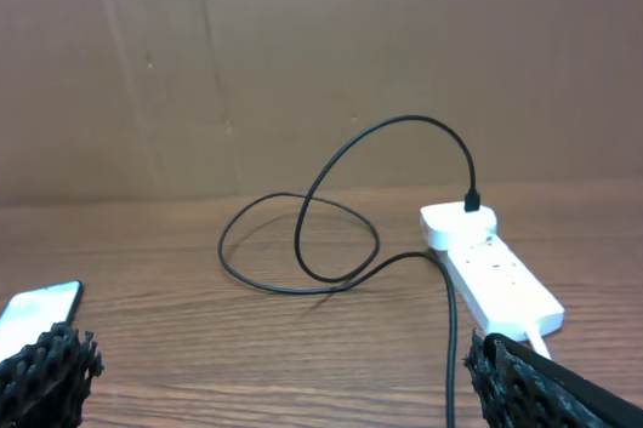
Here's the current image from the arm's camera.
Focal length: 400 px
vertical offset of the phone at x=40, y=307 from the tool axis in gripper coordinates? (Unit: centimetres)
19.6 cm down.
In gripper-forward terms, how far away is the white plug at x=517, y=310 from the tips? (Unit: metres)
0.183 m.
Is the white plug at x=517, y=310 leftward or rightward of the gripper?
Right.
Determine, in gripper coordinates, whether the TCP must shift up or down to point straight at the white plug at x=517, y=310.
Down.
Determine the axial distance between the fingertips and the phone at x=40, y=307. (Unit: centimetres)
25.9 cm.
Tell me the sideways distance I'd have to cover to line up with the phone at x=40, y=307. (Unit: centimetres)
26.5 cm to the left.
